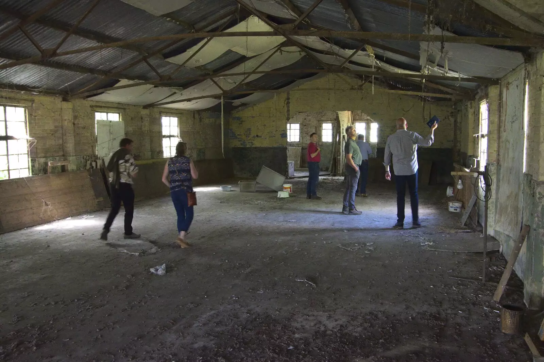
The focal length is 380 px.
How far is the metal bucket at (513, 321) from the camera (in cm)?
307.2
